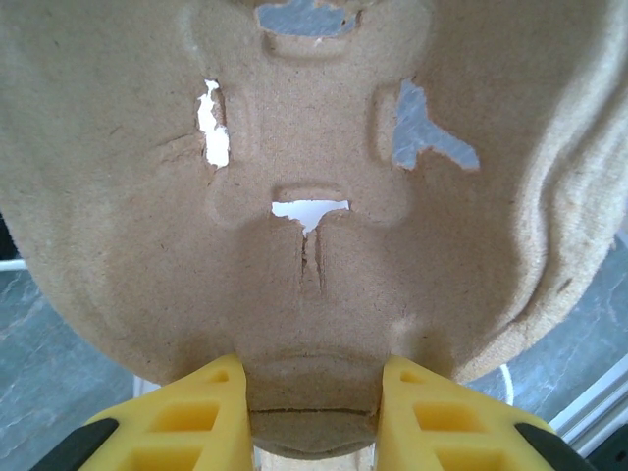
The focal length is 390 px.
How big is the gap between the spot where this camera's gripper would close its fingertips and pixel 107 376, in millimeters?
382

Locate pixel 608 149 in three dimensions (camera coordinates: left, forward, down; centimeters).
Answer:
(-4.8, 6.1, -1.4)

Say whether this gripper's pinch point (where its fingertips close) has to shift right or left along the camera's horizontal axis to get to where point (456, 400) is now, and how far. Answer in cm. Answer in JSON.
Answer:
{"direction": "right", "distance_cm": 2.6}

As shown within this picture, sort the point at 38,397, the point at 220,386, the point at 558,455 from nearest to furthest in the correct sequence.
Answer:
the point at 558,455 < the point at 220,386 < the point at 38,397

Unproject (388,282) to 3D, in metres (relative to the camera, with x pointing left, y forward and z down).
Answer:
(-0.018, 0.088, 0.010)

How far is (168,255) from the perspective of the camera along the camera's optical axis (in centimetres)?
8.5

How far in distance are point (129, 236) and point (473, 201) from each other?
0.070 m

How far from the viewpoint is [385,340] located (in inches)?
3.29

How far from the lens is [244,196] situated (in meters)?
0.091

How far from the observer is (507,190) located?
0.069 m

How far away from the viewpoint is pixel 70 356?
1.296ft

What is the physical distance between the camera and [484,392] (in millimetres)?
441

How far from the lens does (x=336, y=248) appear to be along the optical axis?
89mm

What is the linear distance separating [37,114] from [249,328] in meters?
0.055

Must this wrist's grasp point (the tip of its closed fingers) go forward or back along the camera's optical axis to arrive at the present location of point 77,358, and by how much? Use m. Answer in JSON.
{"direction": "forward", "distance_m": 0.302}

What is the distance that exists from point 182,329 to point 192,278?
0.011 meters

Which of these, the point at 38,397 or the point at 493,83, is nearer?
the point at 493,83

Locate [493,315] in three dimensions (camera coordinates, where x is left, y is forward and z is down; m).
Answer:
(-0.037, 0.078, 0.016)

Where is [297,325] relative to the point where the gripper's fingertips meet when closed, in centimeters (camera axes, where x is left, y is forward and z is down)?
(0.4, -1.1, -1.6)

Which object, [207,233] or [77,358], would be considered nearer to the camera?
[207,233]

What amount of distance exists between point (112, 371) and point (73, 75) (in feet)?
1.340

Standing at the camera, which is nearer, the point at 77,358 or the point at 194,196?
the point at 194,196

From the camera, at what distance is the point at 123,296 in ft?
0.259

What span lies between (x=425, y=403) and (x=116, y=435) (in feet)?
0.173

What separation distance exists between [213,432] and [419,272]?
0.054 metres

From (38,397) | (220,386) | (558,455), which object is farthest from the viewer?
(38,397)

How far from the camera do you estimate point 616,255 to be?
1.723 ft
